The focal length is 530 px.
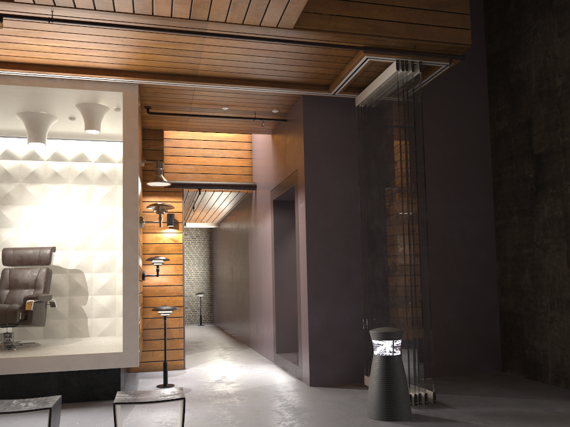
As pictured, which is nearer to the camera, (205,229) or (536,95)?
(536,95)

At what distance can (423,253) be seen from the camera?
15.1 ft

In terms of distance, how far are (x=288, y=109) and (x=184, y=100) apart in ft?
3.90

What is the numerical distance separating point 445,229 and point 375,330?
221 centimetres

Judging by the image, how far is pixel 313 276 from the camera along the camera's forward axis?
5.48 metres

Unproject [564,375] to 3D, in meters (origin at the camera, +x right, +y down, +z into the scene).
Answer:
(2.68, 1.55, 4.96)

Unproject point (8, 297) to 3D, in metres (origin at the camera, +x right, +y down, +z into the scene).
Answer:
(-3.00, 0.91, 5.70)

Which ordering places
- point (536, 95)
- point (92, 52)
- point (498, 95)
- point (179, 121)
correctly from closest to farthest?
point (92, 52)
point (536, 95)
point (498, 95)
point (179, 121)

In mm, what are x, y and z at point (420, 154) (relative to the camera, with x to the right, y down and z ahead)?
(1195, -522, 4697)

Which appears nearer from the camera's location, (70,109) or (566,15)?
(566,15)

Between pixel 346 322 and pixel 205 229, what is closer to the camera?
pixel 346 322

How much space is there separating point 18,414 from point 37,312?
4.03 ft

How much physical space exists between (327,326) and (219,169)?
3822mm

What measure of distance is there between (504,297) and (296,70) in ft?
11.1

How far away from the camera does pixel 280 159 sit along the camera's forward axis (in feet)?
21.9

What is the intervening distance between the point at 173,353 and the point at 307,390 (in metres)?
2.16

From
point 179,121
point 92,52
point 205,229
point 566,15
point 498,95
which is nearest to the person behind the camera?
point 92,52

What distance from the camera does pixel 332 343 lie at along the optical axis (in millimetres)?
5437

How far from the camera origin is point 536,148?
215 inches

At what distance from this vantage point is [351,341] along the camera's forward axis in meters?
5.49

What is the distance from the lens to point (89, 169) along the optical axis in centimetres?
657

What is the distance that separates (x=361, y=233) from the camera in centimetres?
541

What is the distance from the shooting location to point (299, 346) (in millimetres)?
5726
